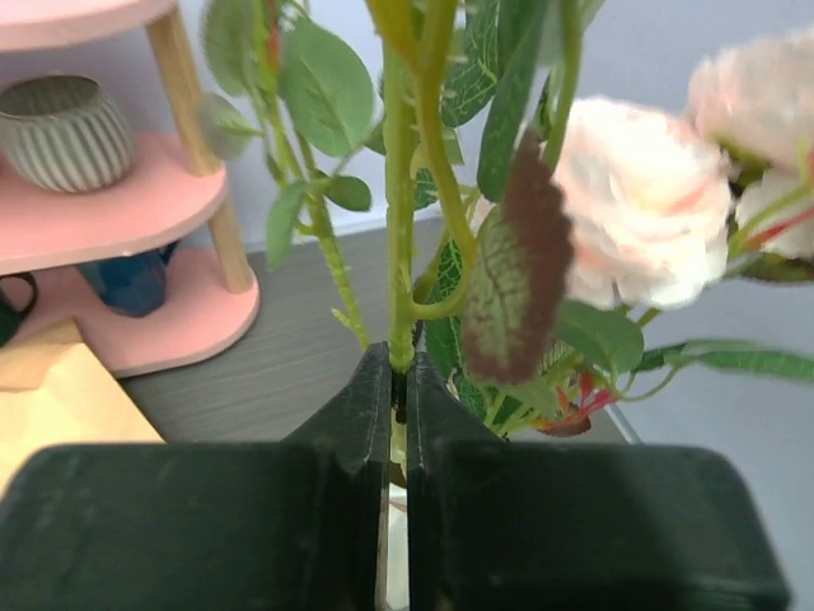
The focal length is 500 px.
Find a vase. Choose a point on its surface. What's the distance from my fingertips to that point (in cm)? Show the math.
Where the fingertips would meet: at (399, 365), depth ~ 14.9 cm
Vase: at (66, 136), depth ~ 39.9 cm
Forward = object depth - fingertip depth = 39.9 - 14.9 = 25.0 cm
Right of the fingertips ~ -27.5 cm
Down from the fingertips ~ -15.4 cm
Distance = sqrt(forward**2 + right**2 + down**2) = sqrt(25.0**2 + (-27.5)**2 + (-15.4)**2) = 40.2 cm
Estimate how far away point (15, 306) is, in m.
0.536
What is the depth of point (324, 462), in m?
0.039
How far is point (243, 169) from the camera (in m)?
0.628
